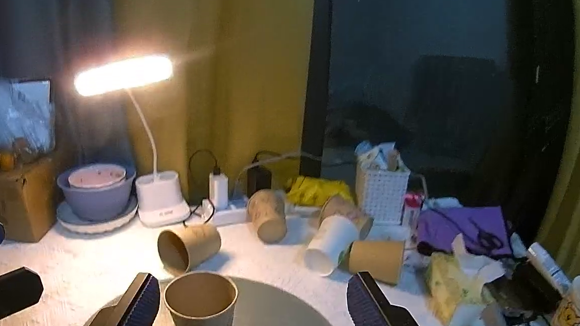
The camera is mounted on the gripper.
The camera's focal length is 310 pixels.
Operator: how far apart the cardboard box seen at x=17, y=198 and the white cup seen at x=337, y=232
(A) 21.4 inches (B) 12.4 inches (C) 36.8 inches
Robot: A
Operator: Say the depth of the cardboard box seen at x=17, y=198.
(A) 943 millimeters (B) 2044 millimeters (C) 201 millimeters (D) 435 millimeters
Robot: D
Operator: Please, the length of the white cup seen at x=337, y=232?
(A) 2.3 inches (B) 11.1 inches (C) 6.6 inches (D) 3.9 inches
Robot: D
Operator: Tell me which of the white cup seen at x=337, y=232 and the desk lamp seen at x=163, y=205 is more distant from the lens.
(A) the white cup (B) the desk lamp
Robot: B
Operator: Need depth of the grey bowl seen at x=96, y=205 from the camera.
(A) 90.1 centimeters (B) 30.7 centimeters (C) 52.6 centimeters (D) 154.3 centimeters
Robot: C
